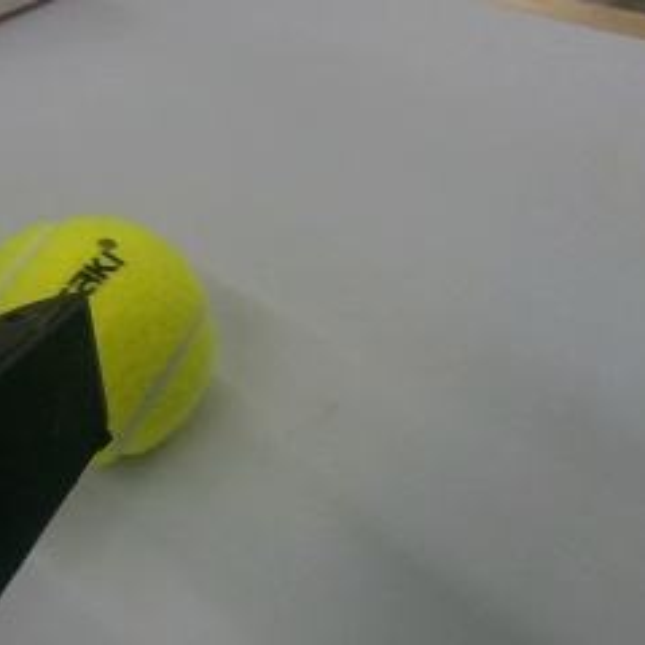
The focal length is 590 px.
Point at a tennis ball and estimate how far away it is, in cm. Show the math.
Position in the image: (95, 256)
Endpoints: (2, 243), (194, 407)
Size in the image = sqrt((194 - 2)^2 + (407 - 243)^2) = 253 px
True size ≈ 6.2 cm
Distance from the camera = focal length * true size / size in the image = 590 * 6.2 / 253 = 14.5 cm
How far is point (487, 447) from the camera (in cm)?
17.8
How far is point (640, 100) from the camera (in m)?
0.316
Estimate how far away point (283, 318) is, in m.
0.213
